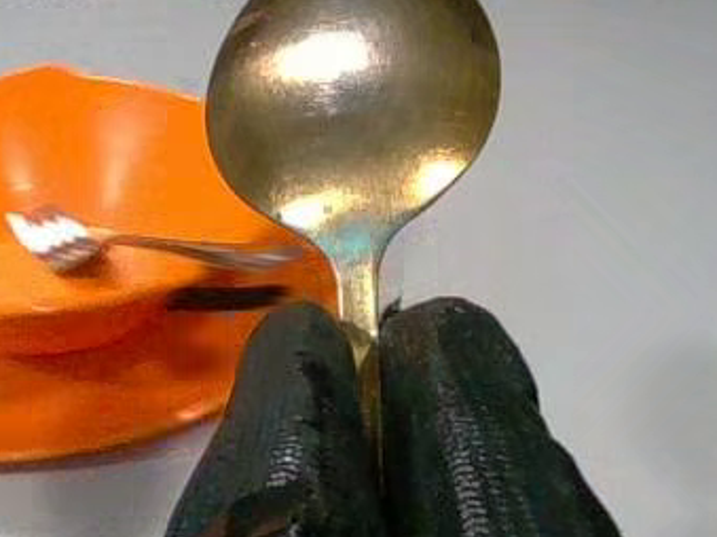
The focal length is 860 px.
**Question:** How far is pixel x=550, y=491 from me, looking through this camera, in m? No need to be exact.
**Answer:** 0.07

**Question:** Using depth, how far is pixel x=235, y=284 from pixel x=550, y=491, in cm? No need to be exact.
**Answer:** 28

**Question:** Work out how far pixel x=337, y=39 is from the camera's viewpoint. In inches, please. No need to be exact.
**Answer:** 5

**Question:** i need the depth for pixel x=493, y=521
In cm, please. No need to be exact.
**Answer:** 6

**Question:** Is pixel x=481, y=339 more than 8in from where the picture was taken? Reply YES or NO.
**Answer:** NO.

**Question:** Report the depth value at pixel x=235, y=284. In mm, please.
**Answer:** 334

